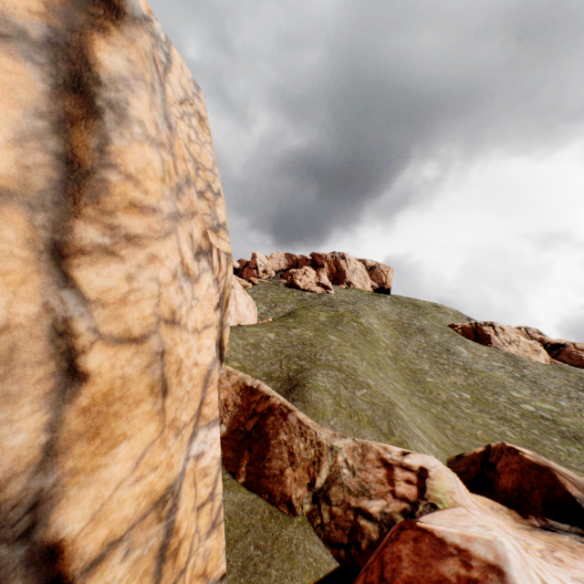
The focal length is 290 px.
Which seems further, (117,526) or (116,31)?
(117,526)

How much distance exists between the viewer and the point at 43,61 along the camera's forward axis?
274 centimetres

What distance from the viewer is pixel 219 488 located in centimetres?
668

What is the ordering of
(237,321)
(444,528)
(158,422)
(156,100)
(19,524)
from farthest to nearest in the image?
(237,321) → (444,528) → (158,422) → (156,100) → (19,524)

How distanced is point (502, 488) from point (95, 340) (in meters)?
16.3

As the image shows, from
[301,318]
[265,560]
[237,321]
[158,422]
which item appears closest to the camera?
[158,422]

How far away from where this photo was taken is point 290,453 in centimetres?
1129

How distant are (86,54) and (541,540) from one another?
607 inches

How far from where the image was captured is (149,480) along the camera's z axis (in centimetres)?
436

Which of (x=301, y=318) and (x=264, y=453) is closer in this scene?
(x=264, y=453)

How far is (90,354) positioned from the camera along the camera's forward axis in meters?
3.29

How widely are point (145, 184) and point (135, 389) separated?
8.83ft

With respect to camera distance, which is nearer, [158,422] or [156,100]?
[156,100]

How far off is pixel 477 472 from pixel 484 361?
36.5 metres

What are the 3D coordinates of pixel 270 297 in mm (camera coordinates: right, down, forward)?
(-4689, 1297, 63844)

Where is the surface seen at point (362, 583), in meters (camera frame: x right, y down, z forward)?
(1.53, 6.29, 6.30)

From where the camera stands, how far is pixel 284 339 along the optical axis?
83.7 ft

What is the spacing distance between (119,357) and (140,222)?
1.74 m

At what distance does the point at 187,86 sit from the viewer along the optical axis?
8.21m

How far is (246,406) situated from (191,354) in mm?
10208

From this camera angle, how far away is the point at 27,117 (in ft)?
8.84

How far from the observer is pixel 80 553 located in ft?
11.3

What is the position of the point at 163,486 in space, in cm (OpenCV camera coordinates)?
(-205, 312, 468)
